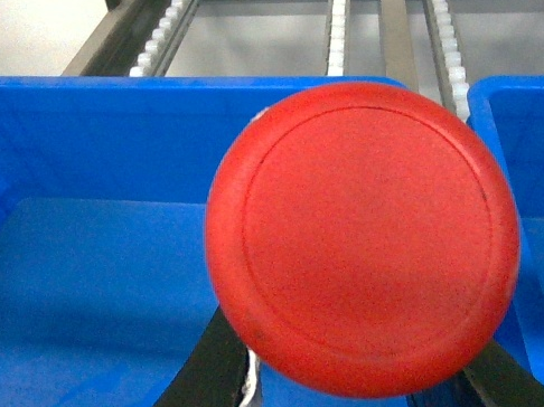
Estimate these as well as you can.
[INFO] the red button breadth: 0.044 metres
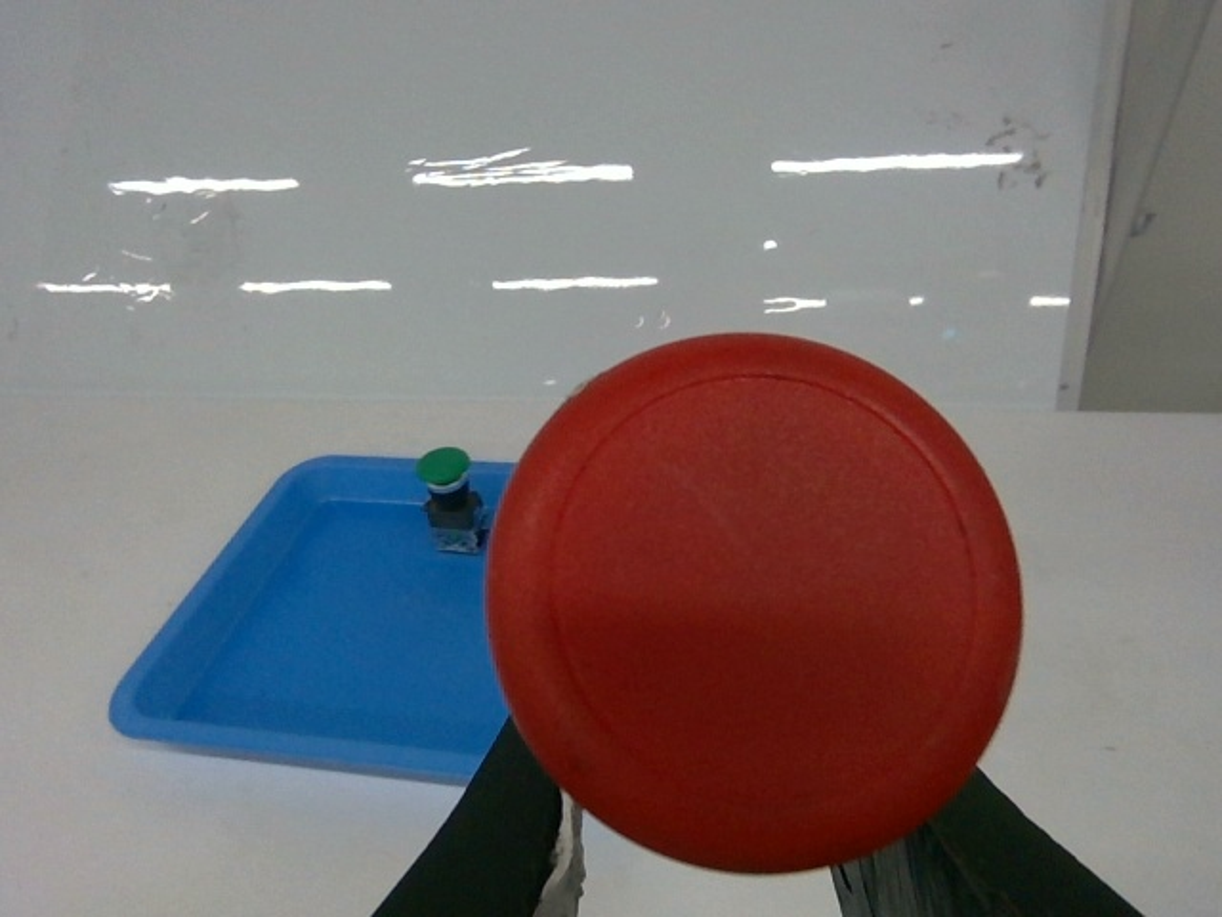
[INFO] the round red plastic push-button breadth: 0.044 metres
